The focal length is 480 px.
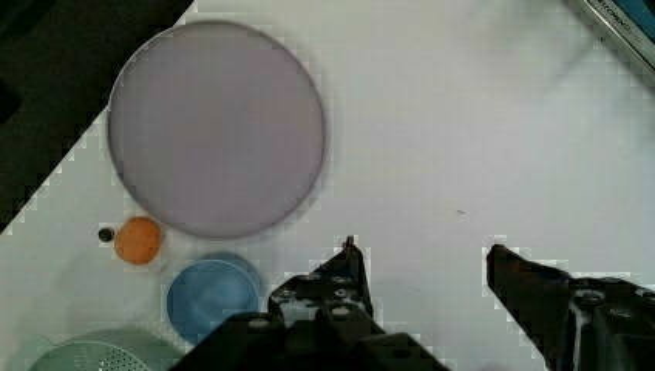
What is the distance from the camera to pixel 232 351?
93 millimetres

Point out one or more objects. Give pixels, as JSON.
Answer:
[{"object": "small ball", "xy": [138, 240]}, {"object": "plate", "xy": [217, 127]}]

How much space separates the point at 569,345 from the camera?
123 mm

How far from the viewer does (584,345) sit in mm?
117
